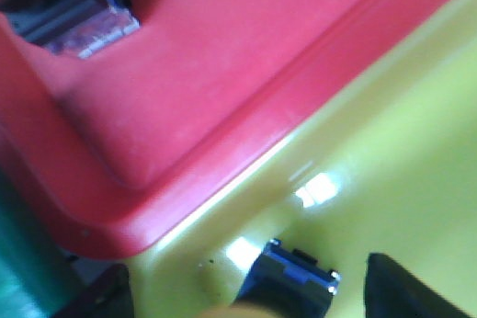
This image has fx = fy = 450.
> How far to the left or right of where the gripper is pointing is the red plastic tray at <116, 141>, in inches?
2.1 inches to the left to line up with the red plastic tray at <116, 141>.
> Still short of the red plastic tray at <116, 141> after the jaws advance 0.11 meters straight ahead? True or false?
False.
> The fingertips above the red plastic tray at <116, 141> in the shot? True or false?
False.
